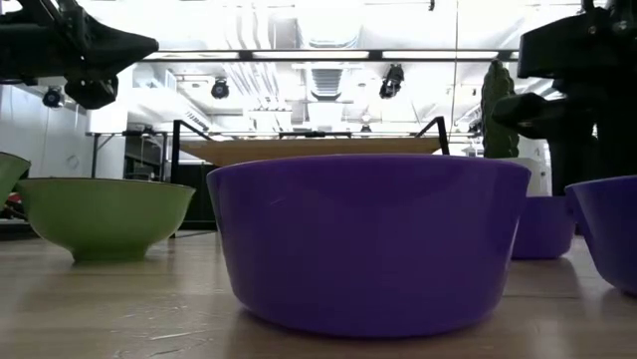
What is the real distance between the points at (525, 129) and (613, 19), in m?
0.156
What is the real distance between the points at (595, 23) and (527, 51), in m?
0.046
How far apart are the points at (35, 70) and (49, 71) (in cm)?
1.2
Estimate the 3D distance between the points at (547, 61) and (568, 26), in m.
0.023
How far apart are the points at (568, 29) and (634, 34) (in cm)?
3.3
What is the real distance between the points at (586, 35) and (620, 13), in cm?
1.7
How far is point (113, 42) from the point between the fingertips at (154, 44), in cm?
4.4
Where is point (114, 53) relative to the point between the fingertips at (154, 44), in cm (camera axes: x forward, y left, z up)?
-2.9, 3.1, -2.2
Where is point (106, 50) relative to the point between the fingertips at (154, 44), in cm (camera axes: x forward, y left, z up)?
-3.7, 3.5, -2.2
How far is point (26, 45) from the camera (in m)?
0.340
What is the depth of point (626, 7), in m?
0.190
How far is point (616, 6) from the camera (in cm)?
19.4
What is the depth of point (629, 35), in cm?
19.3
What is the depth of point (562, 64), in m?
0.214
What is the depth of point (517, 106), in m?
0.298
